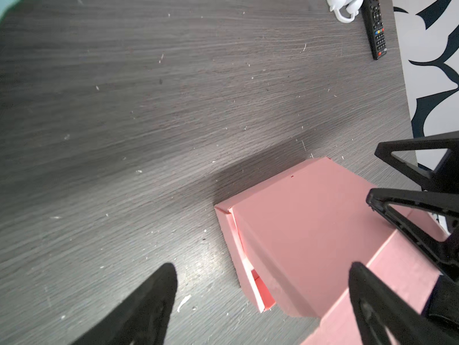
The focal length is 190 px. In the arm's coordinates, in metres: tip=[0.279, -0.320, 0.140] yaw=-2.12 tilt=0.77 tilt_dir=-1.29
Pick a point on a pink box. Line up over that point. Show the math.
Pink box: at (300, 225)
Where the gripper would land: (193, 226)
Offset right in the image ≈ 0.064 m
Offset up in the image ≈ 0.009 m
Image right, in the arm's axes = (cos(yaw), sin(yaw)) = (cos(-2.12), sin(-2.12)) = (-0.522, -0.853)
Image up, in the arm's axes = (-sin(yaw), cos(yaw)) = (0.853, -0.522)
Move = offset right · image right + offset up · image up = 0.064 · (-0.522, -0.853) + 0.009 · (0.853, -0.522) = (-0.026, -0.059) m
Goal = tip + move = (0.279, -0.320) + (-0.026, -0.059) = (0.253, -0.379) m
Distance to move = √((-0.026)² + (-0.059)²) = 0.064 m
Already lined up (within 0.02 m)? 0.064 ≥ 0.02, so no
